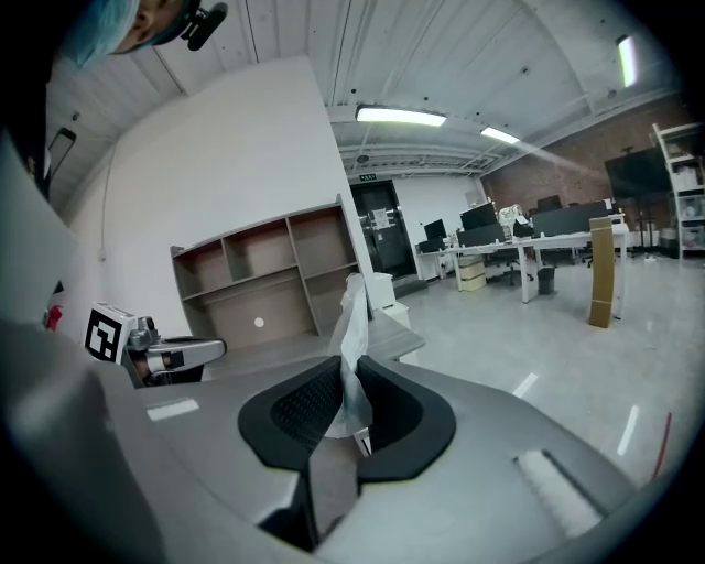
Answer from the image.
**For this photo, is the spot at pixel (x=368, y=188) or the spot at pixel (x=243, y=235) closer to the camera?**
the spot at pixel (x=243, y=235)

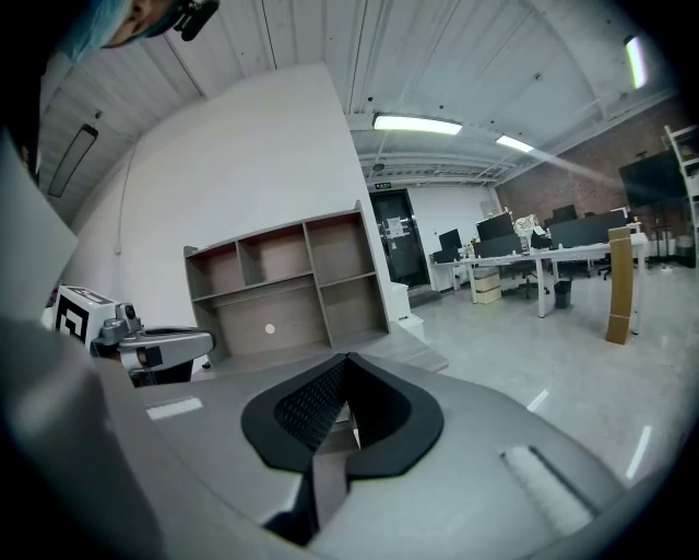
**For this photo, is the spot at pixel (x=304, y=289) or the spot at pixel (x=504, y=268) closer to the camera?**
the spot at pixel (x=304, y=289)

